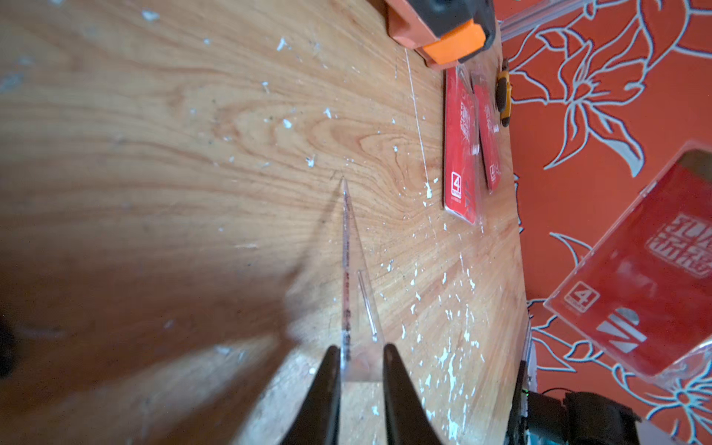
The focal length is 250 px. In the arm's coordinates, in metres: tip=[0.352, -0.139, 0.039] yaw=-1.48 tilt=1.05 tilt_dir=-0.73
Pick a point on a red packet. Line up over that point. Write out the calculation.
Red packet: at (488, 118)
Where the gripper would land: (319, 344)
Offset right in the image ≈ 0.323 m
Offset up in the image ≈ 0.236 m
Image right, in the arm's axes = (cos(yaw), sin(yaw)) = (cos(-1.48), sin(-1.48)) = (0.091, -0.996)
Image up, in the arm's axes = (-sin(yaw), cos(yaw)) = (0.996, 0.091)
Move = offset right × image right + offset up × image up = 0.323 × (0.091, -0.996) + 0.236 × (0.996, 0.091) = (0.264, -0.300) m
Target = tip + move = (0.352, -0.139) + (0.264, -0.300) = (0.616, -0.439) m
Distance to move = √(0.264² + (-0.300)²) = 0.400 m
Lined up already (within 0.02 m)? 0.400 ≥ 0.02, so no
